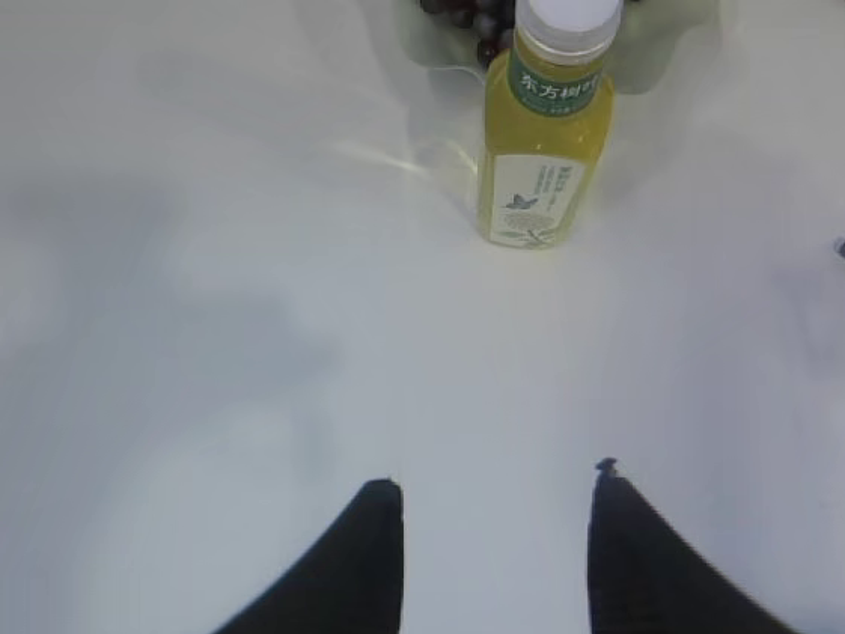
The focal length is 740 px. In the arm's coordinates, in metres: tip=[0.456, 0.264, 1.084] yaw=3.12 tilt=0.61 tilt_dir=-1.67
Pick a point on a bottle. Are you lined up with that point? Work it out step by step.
Bottle: pixel (550, 94)
Where the gripper would land, going straight down: (456, 520)
Gap right in the image ≈ 0.033 m
Gap up in the image ≈ 0.178 m
Image right, in the arm's axes = (cos(yaw), sin(yaw)) = (cos(3.12), sin(3.12)) = (-1.000, 0.022)
Image up, in the arm's axes = (-sin(yaw), cos(yaw)) = (-0.022, -1.000)
Move = gap right · image right + gap up · image up = 0.033 · (-1.000, 0.022) + 0.178 · (-0.022, -1.000) = (-0.037, -0.177) m
New position = tip + move = (0.456, 0.264) + (-0.037, -0.177) = (0.419, 0.087) m
Length of the move = √((-0.037)² + (-0.177)²) = 0.181 m
Lined up (within 0.02 m)? 0.181 ≥ 0.02, so no
